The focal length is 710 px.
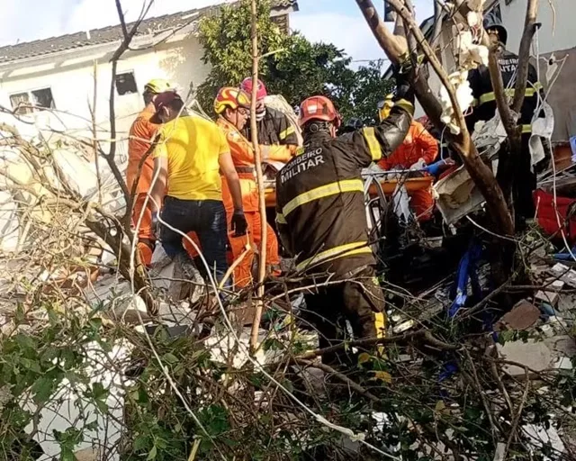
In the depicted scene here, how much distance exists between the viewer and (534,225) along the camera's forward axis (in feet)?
11.0

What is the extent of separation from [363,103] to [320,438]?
43.1 ft

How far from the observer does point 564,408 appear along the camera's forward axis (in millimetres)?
2518

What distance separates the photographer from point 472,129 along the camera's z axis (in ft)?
12.3

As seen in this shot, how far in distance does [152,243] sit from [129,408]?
2502 mm

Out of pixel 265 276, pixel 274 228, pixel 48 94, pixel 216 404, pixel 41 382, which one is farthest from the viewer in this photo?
pixel 48 94

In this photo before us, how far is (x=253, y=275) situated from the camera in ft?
10.6

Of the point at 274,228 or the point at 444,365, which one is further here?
the point at 274,228

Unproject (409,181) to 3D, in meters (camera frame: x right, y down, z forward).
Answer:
(0.94, -0.38, 5.48)

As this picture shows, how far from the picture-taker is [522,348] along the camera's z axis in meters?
3.28

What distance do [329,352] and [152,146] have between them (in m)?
1.04

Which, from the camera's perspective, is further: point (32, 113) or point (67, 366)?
point (32, 113)

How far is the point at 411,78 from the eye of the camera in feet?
8.68

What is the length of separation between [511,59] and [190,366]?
2.85 metres

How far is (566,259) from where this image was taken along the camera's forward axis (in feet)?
13.5

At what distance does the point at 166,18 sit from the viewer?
1830 cm

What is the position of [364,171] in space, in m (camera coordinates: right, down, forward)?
(0.61, -0.47, 5.60)

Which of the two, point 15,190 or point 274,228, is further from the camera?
point 274,228

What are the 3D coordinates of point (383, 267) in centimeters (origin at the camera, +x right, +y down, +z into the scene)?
(62, 24, 459)

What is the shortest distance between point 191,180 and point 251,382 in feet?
8.91

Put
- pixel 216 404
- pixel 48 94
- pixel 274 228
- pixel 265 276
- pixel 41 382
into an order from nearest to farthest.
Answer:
1. pixel 41 382
2. pixel 216 404
3. pixel 265 276
4. pixel 274 228
5. pixel 48 94

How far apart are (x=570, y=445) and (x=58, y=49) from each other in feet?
55.8

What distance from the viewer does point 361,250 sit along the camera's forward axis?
142 inches
